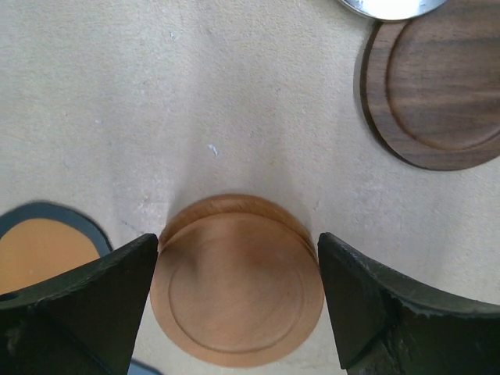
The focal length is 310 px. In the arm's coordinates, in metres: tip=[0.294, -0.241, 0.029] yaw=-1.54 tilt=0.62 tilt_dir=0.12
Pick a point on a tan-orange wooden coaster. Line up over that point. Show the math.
Tan-orange wooden coaster: pixel (237, 288)
Where the gripper would land: (237, 241)
Error right in the image ~ 0.000 m
Error up in the image ~ -0.025 m
Image right, in the arm's axes = (cos(yaw), sin(yaw)) = (cos(-1.54), sin(-1.54)) = (0.031, -1.000)
Image up, in the arm's axes = (-sin(yaw), cos(yaw)) = (1.000, 0.031)
Move = error right * image right + error up * image up = 0.000 * (0.031, -1.000) + (-0.025) * (1.000, 0.031) = (-0.025, -0.001) m
New position = tip + move = (0.294, -0.241) + (-0.025, -0.001) = (0.269, -0.242) m
Distance to move = sqrt((-0.025)**2 + (-0.001)**2) = 0.025 m
Lined up to begin with (within 0.02 m)? 0.025 >= 0.02, so no
